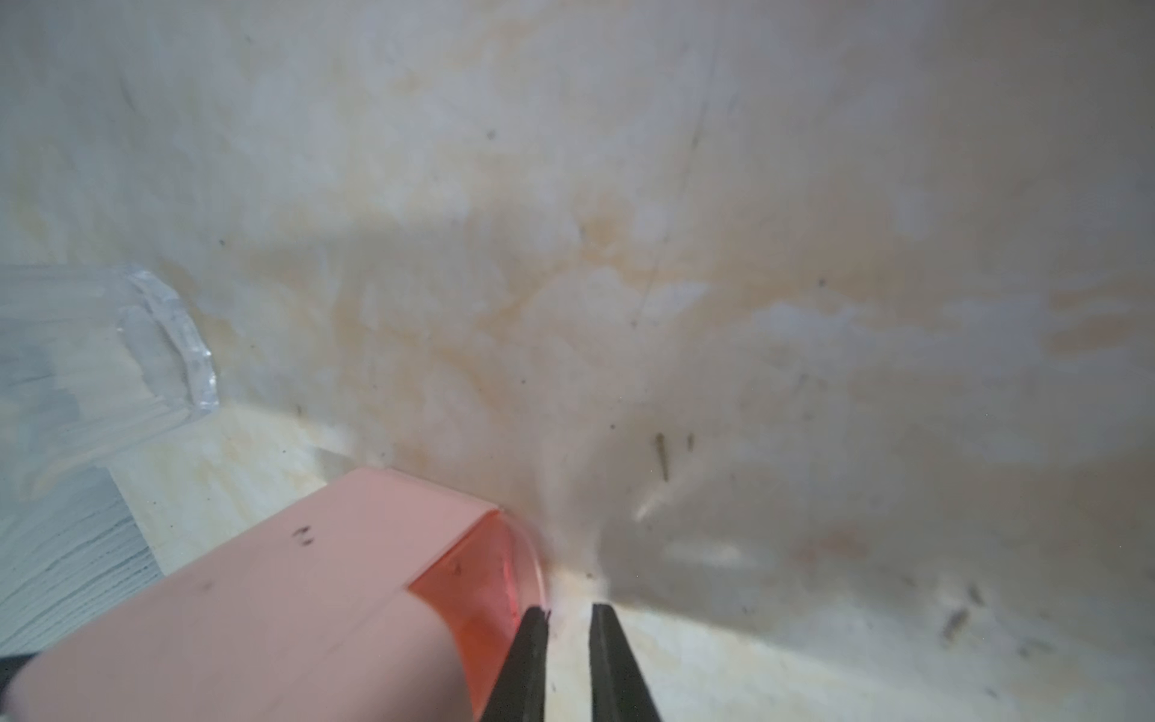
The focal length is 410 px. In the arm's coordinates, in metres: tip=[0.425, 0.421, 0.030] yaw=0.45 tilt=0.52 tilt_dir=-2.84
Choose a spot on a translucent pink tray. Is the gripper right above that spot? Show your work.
Translucent pink tray: pixel (476, 581)
Where the gripper would land: (590, 576)
Gap right in the image ≈ -0.023 m
Gap up in the image ≈ 0.001 m
Image right, in the arm's axes = (cos(yaw), sin(yaw)) = (cos(0.45), sin(0.45)) = (0.900, 0.435)
Image up, in the arm's axes = (-sin(yaw), cos(yaw)) = (-0.435, 0.900)
Move = gap right × image right + gap up × image up = -0.023 × (0.900, 0.435) + 0.001 × (-0.435, 0.900) = (-0.021, -0.009) m
Target = tip + move = (0.425, 0.421) + (-0.021, -0.009) = (0.404, 0.412) m
Distance to move = √((-0.021)² + (-0.009)²) = 0.023 m
Lined up (within 0.02 m)? 0.023 ≥ 0.02, so no
